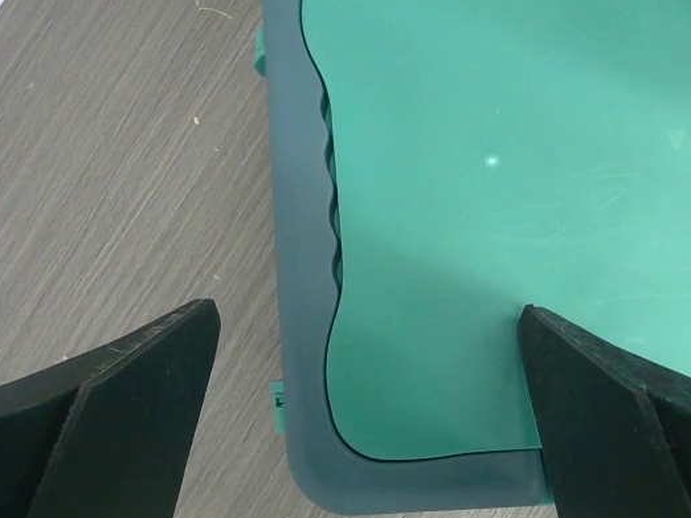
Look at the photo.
closer: the surface at (x=82, y=182) or the lid at (x=507, y=186): the lid at (x=507, y=186)
depth reading for the surface at (x=413, y=474): 146 mm
straight-line distance the surface at (x=50, y=156) to the lid at (x=507, y=186): 359 mm
the surface at (x=50, y=156) camera depth: 391 mm
